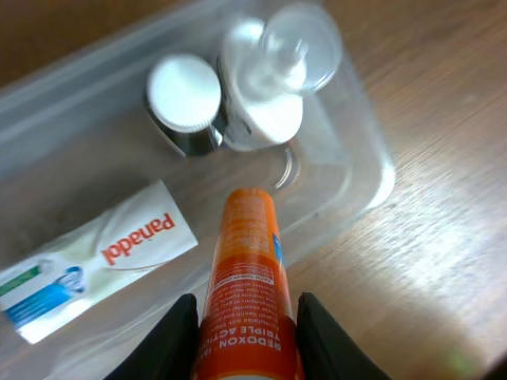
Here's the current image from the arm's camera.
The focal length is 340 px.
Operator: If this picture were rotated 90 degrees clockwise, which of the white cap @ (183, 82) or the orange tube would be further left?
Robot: the orange tube
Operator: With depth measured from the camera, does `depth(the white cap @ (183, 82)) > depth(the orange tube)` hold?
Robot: yes
